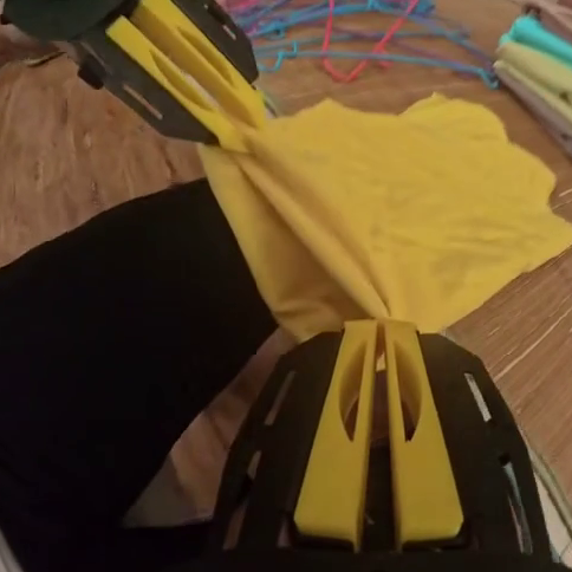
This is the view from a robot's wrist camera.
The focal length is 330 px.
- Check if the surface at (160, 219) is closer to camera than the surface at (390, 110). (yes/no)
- Yes
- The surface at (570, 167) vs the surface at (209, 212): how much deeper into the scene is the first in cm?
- Around 11.9 cm
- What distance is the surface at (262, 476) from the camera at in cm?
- Around 6.6 cm
